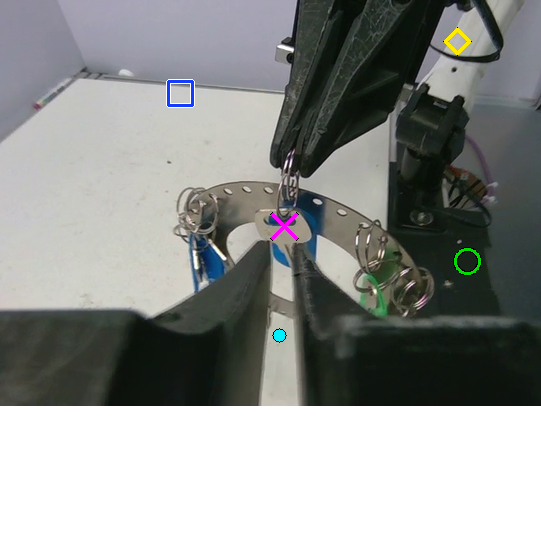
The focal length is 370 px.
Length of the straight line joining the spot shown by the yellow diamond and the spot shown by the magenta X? About 38.8cm apart.
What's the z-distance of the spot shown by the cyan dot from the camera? Roughly 40.7cm from the viewpoint.
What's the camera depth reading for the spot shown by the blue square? Roughly 79.0cm from the viewpoint.
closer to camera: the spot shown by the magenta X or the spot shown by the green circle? The spot shown by the magenta X is closer to the camera.
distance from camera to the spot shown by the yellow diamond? The depth is 41.6cm.
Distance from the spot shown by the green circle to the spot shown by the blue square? The distance is about 63.6cm.
